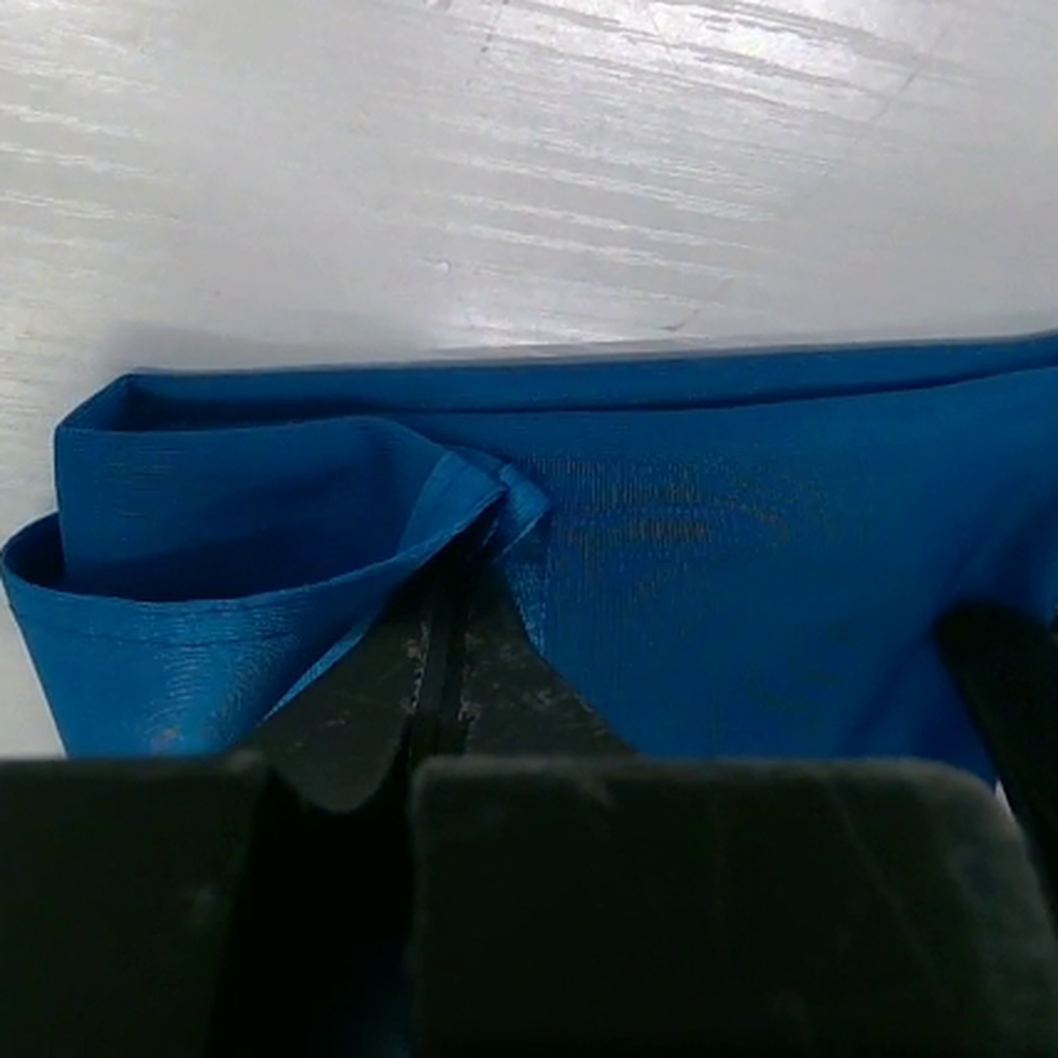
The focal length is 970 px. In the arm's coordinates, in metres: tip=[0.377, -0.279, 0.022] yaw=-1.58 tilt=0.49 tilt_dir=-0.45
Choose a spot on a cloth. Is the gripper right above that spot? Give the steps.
Cloth: at (734, 538)
Where the gripper would land: (452, 562)
Gap right in the image ≈ 0.047 m
Gap up in the image ≈ -0.001 m
Image right, in the arm's axes = (cos(yaw), sin(yaw)) = (cos(-1.58), sin(-1.58)) = (-0.009, -1.000)
Image up, in the arm's axes = (-sin(yaw), cos(yaw)) = (1.000, -0.009)
Move = gap right * image right + gap up * image up = 0.047 * (-0.009, -1.000) + (-0.001) * (1.000, -0.009) = (-0.001, -0.047) m
Goal = tip + move = (0.377, -0.279) + (-0.001, -0.047) = (0.376, -0.326) m
Distance to move = sqrt((-0.001)^2 + (-0.047)^2) = 0.047 m
Lined up (within 0.02 m)? 0.047 >= 0.02, so no
